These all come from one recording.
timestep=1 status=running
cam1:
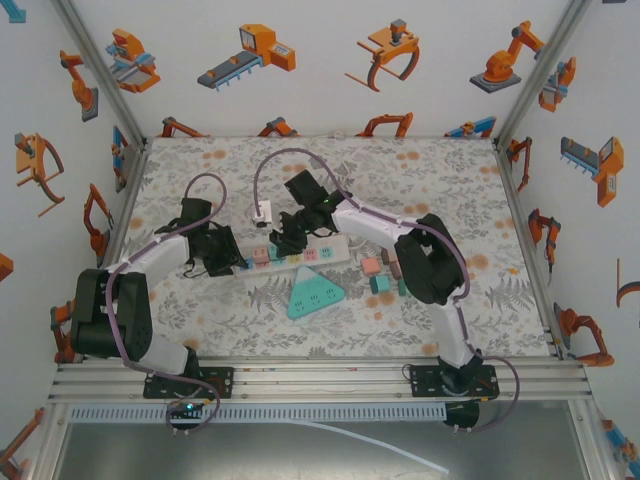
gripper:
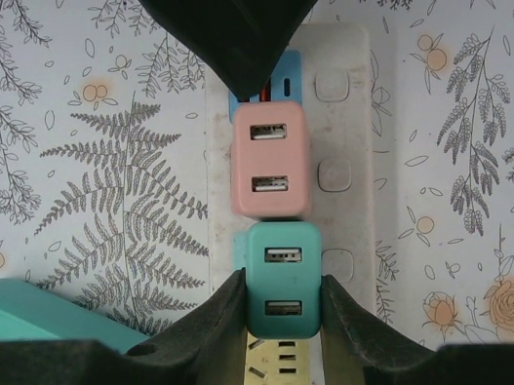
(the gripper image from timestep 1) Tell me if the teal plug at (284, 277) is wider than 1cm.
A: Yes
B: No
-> A
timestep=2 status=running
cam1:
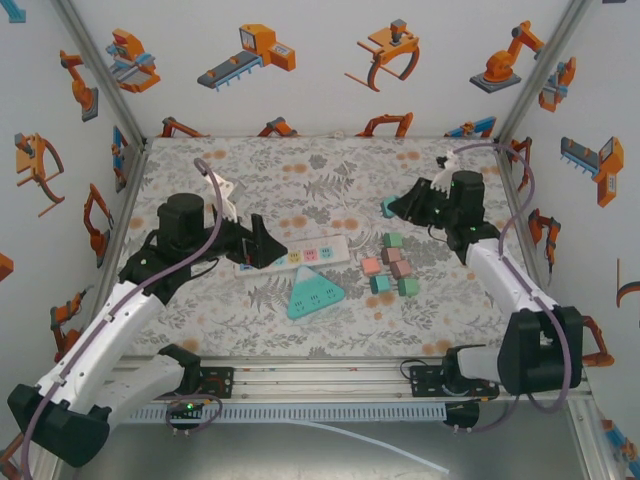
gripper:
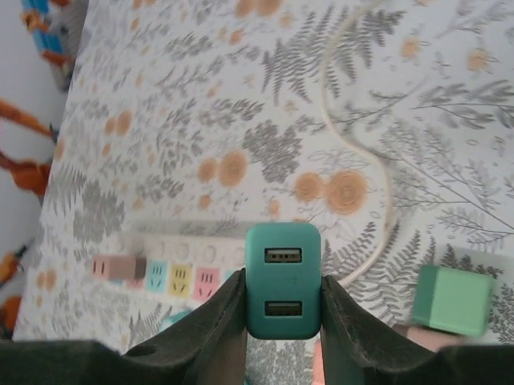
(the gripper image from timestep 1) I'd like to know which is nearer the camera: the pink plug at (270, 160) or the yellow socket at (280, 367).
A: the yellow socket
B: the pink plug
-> B
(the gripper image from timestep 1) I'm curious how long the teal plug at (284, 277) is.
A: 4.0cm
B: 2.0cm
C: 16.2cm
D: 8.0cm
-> A
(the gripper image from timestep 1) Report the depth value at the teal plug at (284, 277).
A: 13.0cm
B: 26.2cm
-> A
